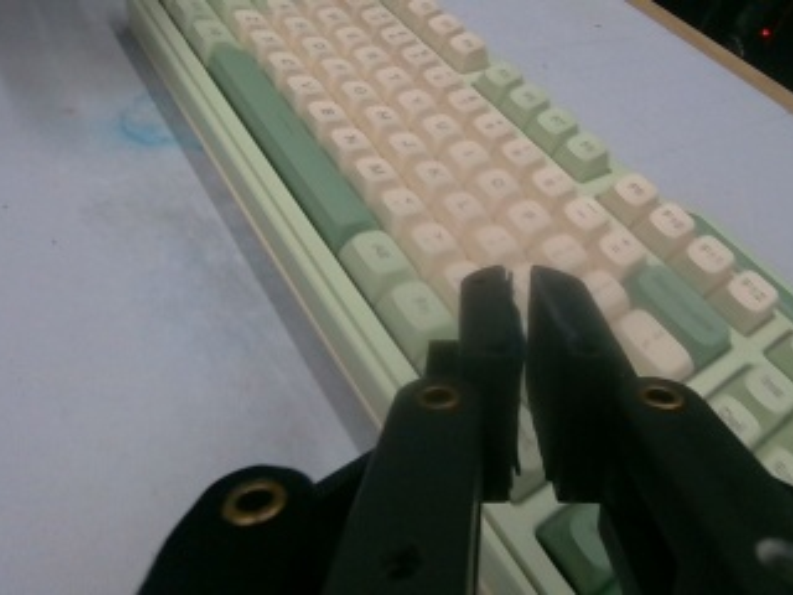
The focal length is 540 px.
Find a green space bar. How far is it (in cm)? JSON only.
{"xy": [330, 204], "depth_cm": 17.7}
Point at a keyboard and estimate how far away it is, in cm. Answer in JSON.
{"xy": [415, 172], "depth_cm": 19.6}
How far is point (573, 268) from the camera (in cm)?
18.0
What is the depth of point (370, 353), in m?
0.154
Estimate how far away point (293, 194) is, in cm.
18.8
